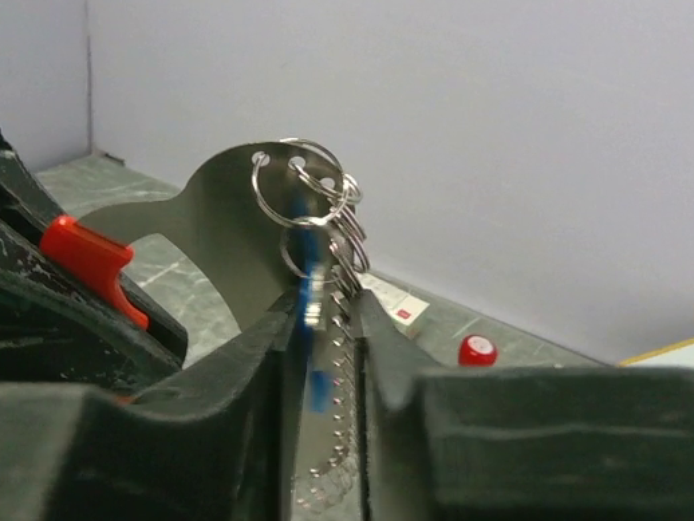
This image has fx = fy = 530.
| measured depth of the point at column 158, row 225 | 133 mm |
| d(the point at column 280, row 182, the point at column 338, row 198) | 15 mm |
| farther from camera (the point at column 121, row 355 vs the point at column 638, row 240) | the point at column 638, row 240 |
| viewer distance to the point at column 280, row 182 | 129 mm |
| more distant of the point at column 338, row 198 / the point at column 406, row 241 | the point at column 406, row 241 |
| distance from camera to the point at column 81, row 360 | 141 mm |
| 3D distance between the point at column 121, row 355 and the point at column 158, row 225 | 39 mm |
